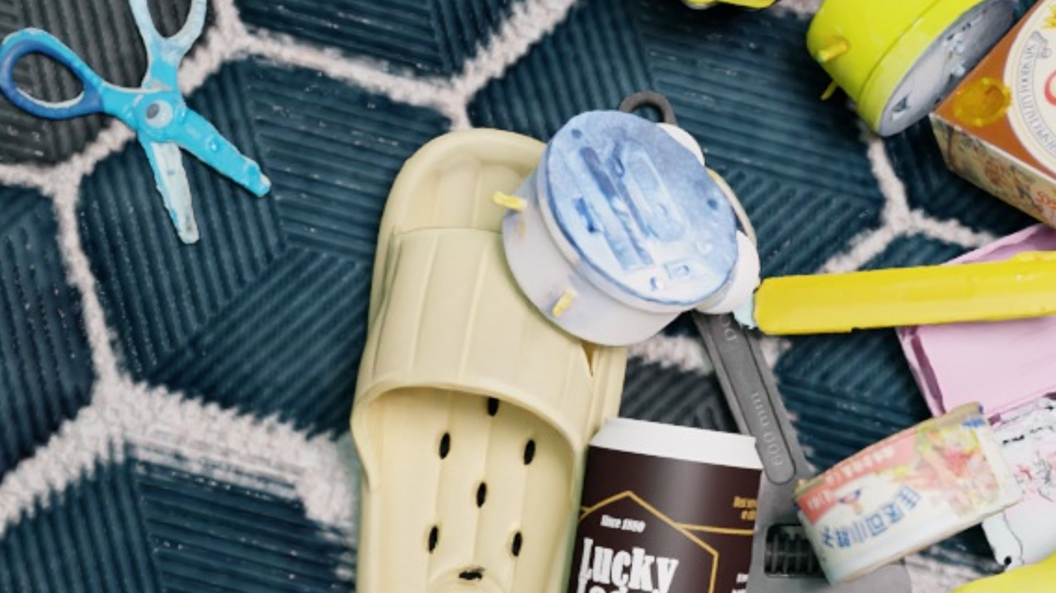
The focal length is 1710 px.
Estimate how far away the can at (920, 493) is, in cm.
67.8
